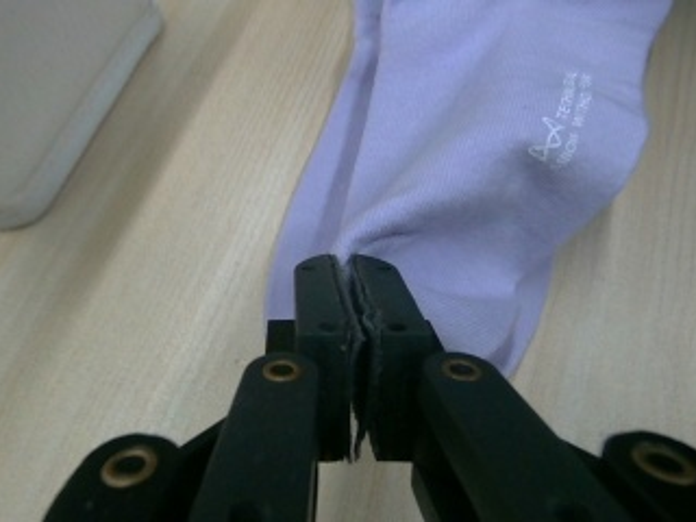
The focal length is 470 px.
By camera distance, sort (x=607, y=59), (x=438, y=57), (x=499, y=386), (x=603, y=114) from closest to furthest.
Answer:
(x=499, y=386) → (x=603, y=114) → (x=607, y=59) → (x=438, y=57)

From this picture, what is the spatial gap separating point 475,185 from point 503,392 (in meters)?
0.05

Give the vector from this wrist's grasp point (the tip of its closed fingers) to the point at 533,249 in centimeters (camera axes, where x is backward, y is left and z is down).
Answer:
(-0.5, -4.6, -1.0)

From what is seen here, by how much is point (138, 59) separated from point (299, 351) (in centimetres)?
14.8

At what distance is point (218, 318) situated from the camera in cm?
13.7

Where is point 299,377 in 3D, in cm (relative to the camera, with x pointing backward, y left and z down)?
(-6.8, 0.7, 1.7)

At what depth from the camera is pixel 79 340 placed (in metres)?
0.13

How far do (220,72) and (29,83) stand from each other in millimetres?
68

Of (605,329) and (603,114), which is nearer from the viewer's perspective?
(603,114)

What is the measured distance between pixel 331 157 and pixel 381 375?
103mm

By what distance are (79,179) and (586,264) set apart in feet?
0.55

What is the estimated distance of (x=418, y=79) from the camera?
0.496 feet

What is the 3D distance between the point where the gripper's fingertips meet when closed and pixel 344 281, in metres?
0.02

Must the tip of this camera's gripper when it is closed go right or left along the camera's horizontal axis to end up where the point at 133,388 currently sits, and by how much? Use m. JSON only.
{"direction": "left", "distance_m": 0.059}

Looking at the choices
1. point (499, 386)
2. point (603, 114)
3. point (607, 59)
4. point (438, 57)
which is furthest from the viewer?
point (438, 57)

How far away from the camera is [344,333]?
0.252 feet

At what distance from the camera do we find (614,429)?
5.27 inches

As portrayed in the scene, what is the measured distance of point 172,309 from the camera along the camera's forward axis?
137 mm

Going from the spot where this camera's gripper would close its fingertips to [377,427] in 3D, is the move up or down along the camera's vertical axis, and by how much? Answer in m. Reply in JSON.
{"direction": "down", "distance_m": 0.019}

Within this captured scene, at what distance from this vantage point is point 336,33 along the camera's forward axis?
18.7 centimetres

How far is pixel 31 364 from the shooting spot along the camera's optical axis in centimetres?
12.7

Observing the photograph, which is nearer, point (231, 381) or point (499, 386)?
point (499, 386)

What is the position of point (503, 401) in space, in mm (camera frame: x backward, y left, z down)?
(-65, -20, 19)

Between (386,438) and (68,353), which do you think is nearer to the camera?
(386,438)

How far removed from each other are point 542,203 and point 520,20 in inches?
2.97

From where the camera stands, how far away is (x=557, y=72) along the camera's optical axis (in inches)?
4.93

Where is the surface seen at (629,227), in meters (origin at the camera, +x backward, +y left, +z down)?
(-0.160, -0.090, -0.011)
